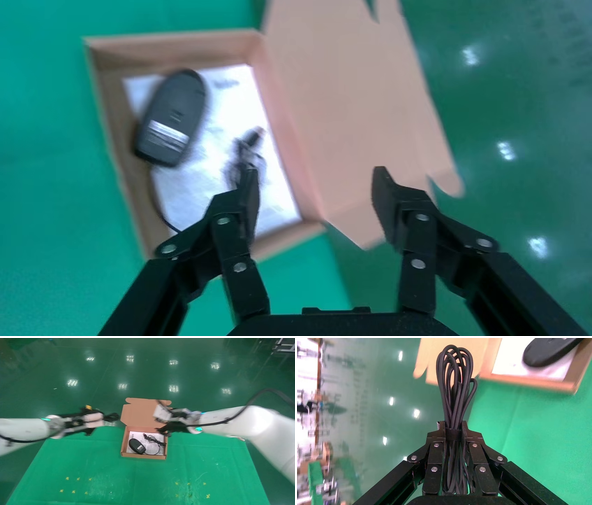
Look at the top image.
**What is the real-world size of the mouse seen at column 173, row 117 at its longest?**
~0.113 m.

